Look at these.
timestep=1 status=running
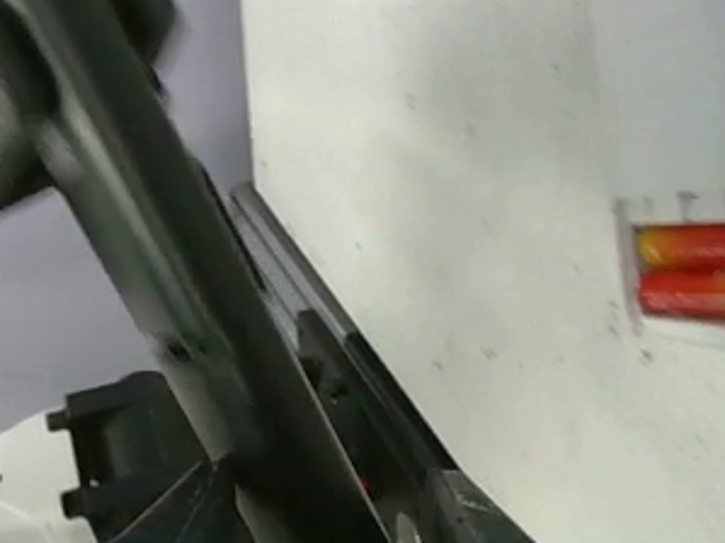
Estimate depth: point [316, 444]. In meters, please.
approx. 0.129 m
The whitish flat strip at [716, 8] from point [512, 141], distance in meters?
approx. 0.123 m
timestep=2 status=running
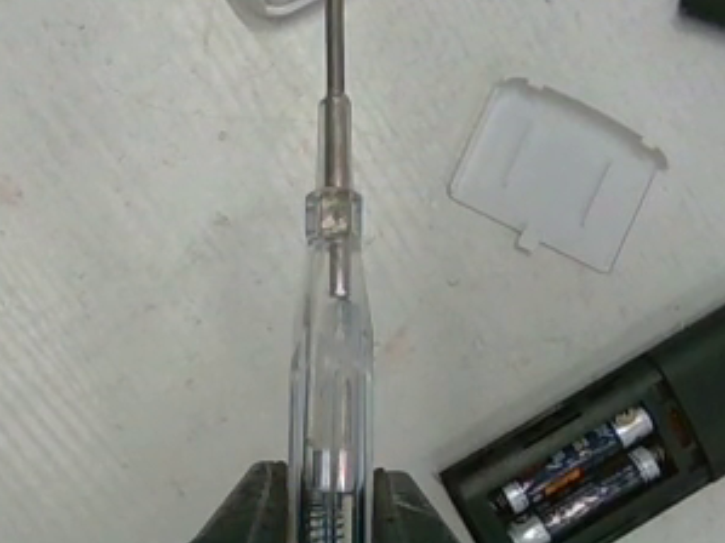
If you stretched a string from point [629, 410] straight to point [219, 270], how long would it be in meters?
approx. 0.109 m
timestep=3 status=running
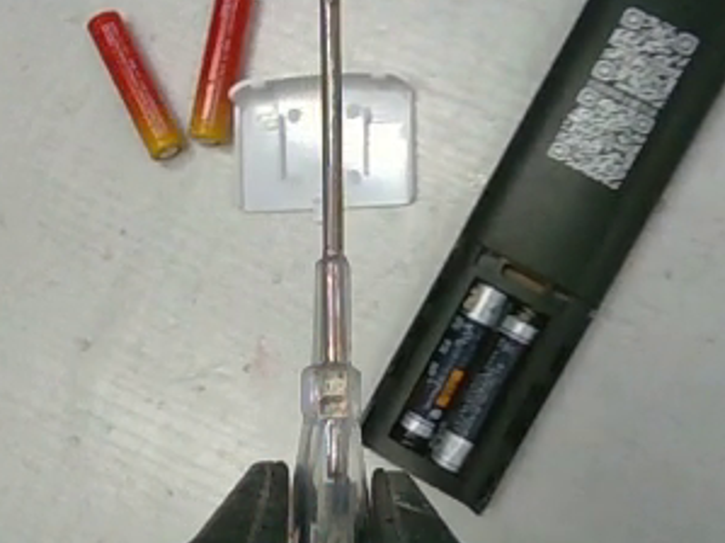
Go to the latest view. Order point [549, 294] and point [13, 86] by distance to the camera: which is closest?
point [549, 294]
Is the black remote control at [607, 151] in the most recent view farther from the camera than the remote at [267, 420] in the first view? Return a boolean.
true
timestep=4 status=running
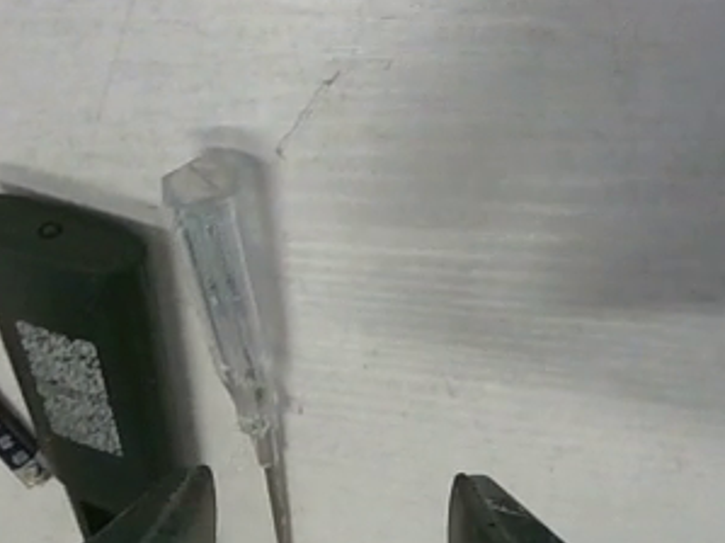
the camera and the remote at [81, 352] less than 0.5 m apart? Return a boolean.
true
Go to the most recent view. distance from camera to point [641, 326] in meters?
approx. 0.157 m
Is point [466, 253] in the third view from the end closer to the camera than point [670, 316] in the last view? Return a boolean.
false
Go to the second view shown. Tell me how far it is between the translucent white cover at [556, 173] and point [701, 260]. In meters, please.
approx. 0.047 m
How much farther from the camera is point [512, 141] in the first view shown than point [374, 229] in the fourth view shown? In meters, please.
0.145 m
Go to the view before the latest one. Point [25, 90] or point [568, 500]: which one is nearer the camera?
point [568, 500]
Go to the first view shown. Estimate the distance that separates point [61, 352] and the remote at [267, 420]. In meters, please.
approx. 0.672 m
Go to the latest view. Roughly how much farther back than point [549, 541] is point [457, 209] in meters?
approx. 0.047 m
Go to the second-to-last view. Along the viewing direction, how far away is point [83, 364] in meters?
approx. 0.272 m
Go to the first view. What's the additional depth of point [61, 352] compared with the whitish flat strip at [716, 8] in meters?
approx. 0.571 m
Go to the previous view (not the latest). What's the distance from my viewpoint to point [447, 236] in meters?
approx. 0.255 m
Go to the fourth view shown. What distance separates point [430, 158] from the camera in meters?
approx. 0.149 m
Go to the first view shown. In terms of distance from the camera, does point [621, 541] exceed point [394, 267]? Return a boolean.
false
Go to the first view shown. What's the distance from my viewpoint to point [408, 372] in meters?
approx. 0.436 m
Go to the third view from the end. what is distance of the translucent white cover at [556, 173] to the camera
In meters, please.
approx. 0.248 m
